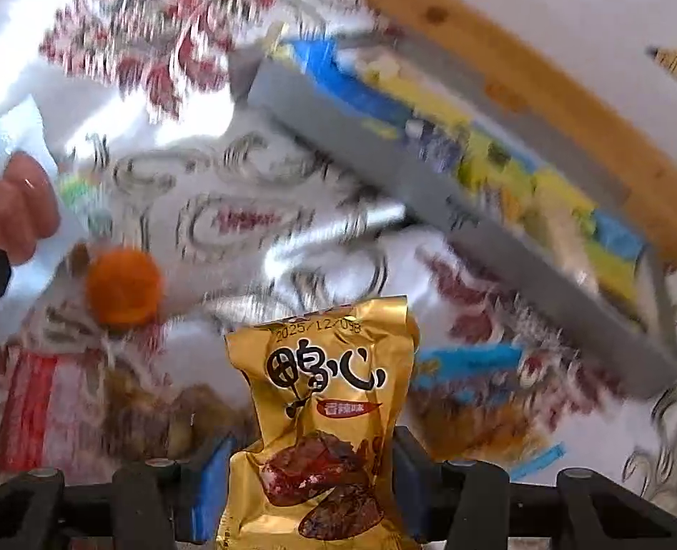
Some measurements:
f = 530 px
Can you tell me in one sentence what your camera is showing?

My gripper is at a gold snack pouch above a patterned tablecloth, with other packets, a small orange item and a long box of colourful packages around it.

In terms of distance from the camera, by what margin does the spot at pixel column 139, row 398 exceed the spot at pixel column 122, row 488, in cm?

about 12.3 cm

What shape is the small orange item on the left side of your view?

It looks round.

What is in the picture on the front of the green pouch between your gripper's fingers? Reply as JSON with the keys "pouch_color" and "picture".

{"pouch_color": "gold, not green", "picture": "dark reddish-brown pieces of meat"}

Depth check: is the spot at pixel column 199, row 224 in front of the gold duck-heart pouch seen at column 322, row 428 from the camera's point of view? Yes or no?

no

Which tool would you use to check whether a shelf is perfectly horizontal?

A spirit level.

